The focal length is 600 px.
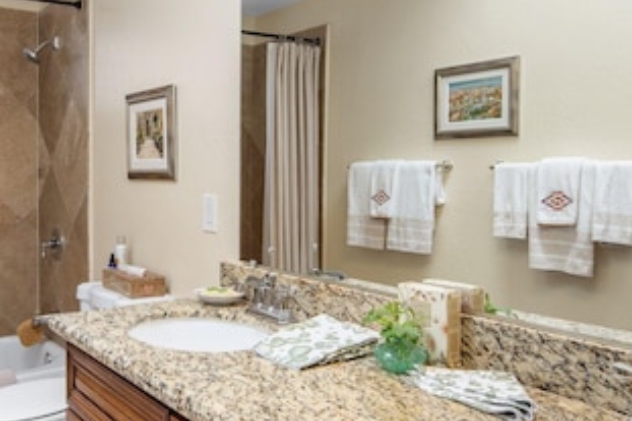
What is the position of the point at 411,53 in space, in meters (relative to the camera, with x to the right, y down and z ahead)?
(0.21, -0.37, 1.48)

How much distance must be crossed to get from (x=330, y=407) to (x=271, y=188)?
3.02ft

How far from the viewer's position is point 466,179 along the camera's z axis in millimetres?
1392

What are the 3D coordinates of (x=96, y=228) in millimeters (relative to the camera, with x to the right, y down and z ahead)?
(-1069, 89, 2787)

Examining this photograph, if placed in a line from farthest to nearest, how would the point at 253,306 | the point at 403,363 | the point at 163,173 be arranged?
the point at 163,173 > the point at 253,306 > the point at 403,363

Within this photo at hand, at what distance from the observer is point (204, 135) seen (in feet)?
6.80

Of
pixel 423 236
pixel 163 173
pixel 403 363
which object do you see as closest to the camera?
pixel 403 363

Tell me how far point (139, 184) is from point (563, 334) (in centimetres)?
174

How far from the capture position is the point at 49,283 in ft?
10.8

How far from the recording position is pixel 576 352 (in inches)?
46.2

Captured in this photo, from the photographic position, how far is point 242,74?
1.90m

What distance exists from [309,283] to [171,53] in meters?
1.07

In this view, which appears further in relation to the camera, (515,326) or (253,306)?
(253,306)

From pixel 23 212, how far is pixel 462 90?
2.87m

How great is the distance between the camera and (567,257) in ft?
4.11

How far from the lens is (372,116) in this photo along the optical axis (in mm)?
1582

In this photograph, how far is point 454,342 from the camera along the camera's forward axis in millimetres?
1313

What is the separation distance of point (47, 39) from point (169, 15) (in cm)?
144

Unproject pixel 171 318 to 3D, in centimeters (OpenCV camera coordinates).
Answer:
(-42, 31, 171)

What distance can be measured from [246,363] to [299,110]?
0.80m

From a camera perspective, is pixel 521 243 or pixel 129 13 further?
pixel 129 13

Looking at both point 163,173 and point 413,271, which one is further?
point 163,173

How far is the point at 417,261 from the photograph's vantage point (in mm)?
1498
